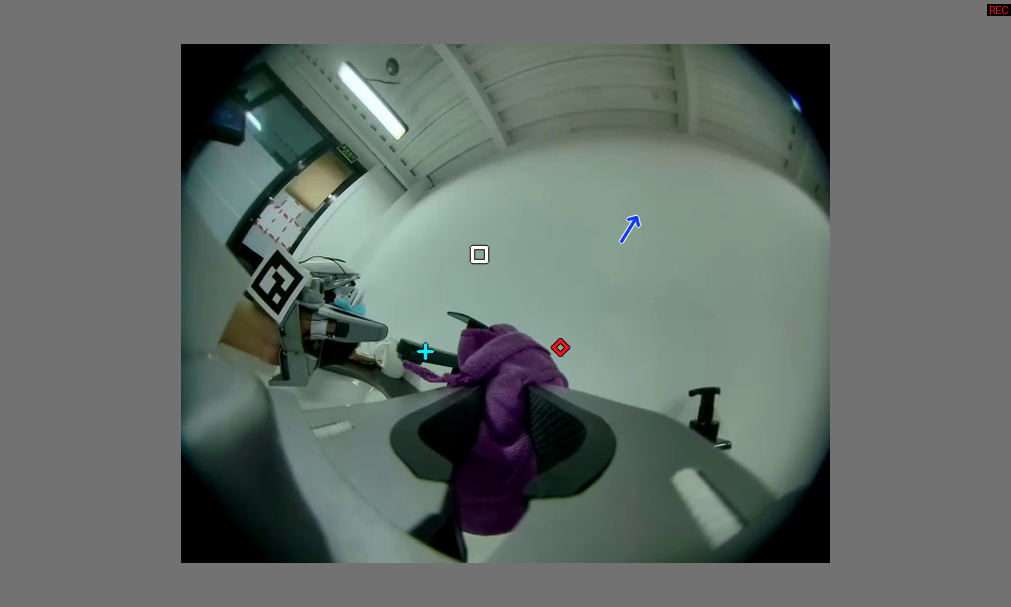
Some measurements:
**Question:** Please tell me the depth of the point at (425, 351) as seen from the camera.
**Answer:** approximately 15 cm

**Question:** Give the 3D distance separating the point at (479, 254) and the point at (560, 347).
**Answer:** approximately 36 cm

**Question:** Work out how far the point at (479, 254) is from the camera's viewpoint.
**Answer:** approximately 47 cm

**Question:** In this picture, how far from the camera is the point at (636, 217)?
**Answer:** approximately 29 cm

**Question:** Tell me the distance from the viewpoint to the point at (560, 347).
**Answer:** approximately 25 cm

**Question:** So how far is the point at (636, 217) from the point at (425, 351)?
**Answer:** approximately 51 cm

